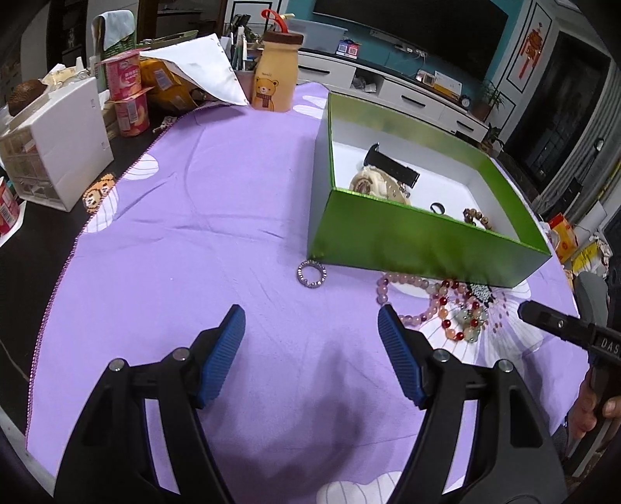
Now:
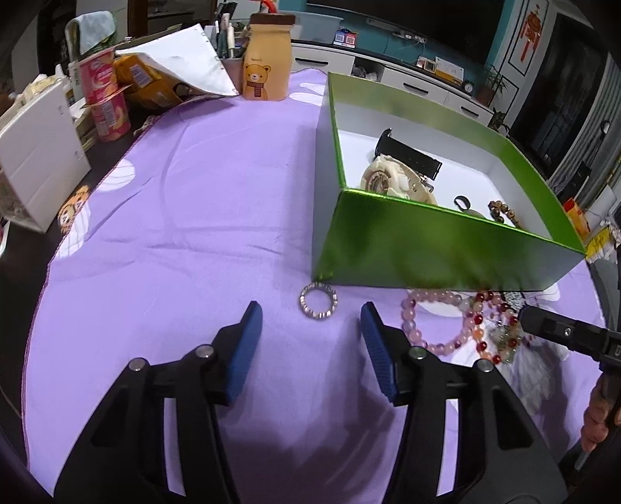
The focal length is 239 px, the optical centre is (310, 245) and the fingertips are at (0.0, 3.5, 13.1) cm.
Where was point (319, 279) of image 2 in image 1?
[312, 258]
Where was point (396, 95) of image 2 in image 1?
[387, 114]
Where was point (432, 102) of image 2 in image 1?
[420, 121]
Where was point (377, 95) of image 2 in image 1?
[370, 114]
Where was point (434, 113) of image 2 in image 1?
[420, 131]
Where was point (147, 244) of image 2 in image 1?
[174, 225]
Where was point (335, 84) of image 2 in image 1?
[334, 102]
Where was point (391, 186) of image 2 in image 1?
[372, 191]
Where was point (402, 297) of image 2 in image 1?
[377, 277]
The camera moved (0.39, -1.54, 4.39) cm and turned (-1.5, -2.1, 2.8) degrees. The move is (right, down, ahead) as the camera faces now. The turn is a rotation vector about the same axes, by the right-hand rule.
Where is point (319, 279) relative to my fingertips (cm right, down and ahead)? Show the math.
In image 1: (312, 258)
Lens distortion: small
Without the rotation = (312, 258) rotated by (1.5, 2.1, -2.8) degrees = (321, 251)
Shift in y = 251 - 279 = -28 px
Pixels from centre = 251 - 245 = 6 px
Depth = (focal length × move down - pixels from centre × move ahead) / shift = (239 × (-1.54) - 6 × 4.39) / (-28) = (-368.06 - 26.34) / (-28) = -394.4 / (-28) = 14.1 cm
Right of the camera = (x - centre x) × depth / focal length = (319 - 310) × 14.1 / 239 = 0.5 cm
Down from the camera = (y - centre y) × depth / focal length = (279 - 245) × 14.1 / 239 = 2.0 cm
Offset = (right, down, depth) - fingertips = (0.5, 2.0, 14.1) - (0.0, 3.5, 13.1) = (0.5, -1.5, 1.0) cm
Between the fingers? maybe
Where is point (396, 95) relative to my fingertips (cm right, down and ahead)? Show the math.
In image 1: (387, 114)
Lens distortion: too large to triangulate
Depth ≈ 21.9 cm
Right of the camera ≈ 9.7 cm
Down from the camera ≈ -17.0 cm
Offset = (right, down, depth) - fingertips = (9.7, -17.0, 21.9) - (0.0, 3.5, 13.1) = (9.7, -20.5, 8.8) cm
Between the fingers? no
